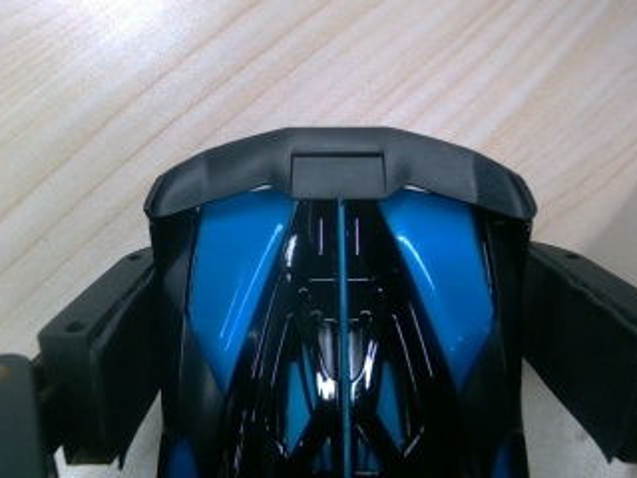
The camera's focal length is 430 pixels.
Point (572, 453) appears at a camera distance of 9.7 centimeters.
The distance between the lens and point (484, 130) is 12.2 centimeters.
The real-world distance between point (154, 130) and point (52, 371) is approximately 7.6 centimeters.
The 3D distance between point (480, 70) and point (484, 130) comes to 2.0 centimeters.
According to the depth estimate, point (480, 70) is 12.8 centimeters from the camera.
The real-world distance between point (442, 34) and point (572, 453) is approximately 11.6 centimeters.
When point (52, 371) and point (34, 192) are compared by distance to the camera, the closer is point (52, 371).
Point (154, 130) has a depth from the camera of 11.8 centimeters.
